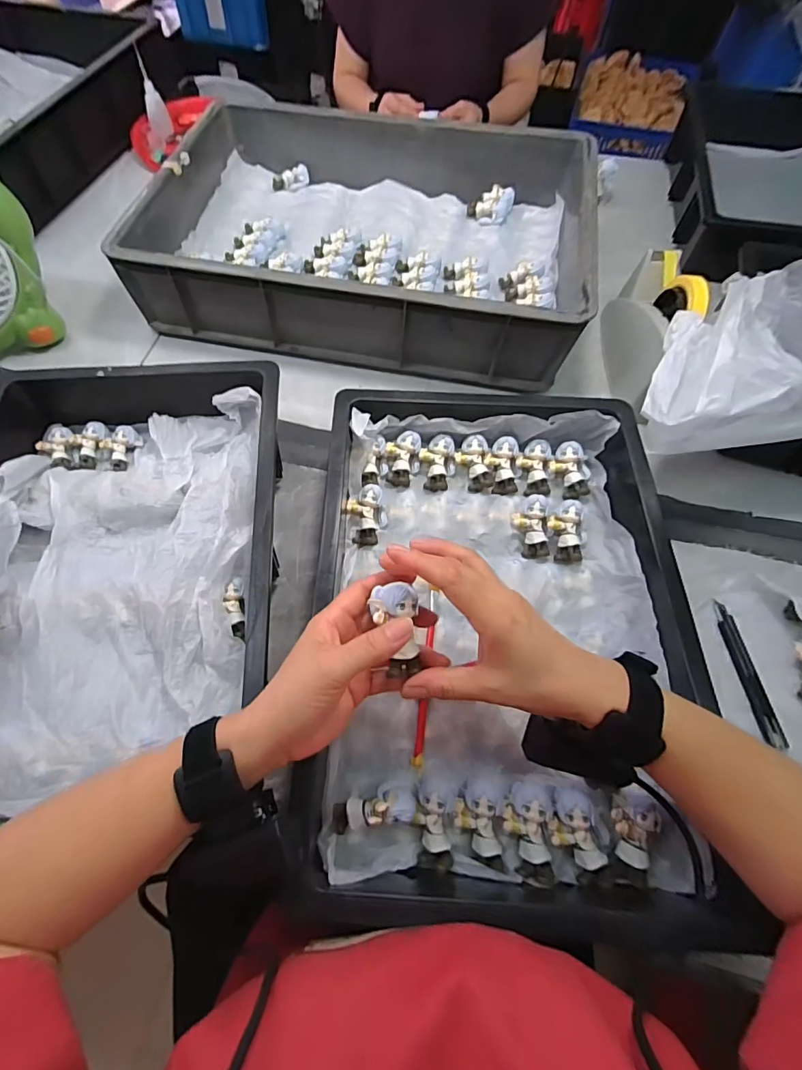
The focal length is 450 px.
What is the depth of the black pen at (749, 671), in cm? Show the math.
Edges: (715, 601), (779, 750)
Real size across the line of sight ≈ 15.3 cm
Apparent size = √((779 - 715)² + (750 - 601)²) = 162 px
Depth = focal length × real size / apparent size = 450 × 15.3 / 162 = 42.5 cm
